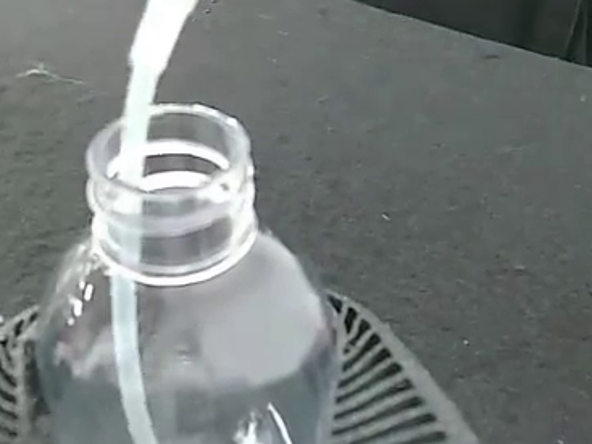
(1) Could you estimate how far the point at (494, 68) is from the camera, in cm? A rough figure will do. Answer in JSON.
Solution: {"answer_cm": 47}
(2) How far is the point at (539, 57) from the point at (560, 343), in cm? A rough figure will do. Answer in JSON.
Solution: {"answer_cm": 23}
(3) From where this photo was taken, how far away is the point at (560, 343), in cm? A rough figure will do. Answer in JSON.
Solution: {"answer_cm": 30}
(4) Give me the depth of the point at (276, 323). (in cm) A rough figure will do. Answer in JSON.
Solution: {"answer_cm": 11}
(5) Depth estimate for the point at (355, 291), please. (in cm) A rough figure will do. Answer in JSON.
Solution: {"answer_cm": 31}
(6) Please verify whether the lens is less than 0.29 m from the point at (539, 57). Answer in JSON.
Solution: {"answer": false}
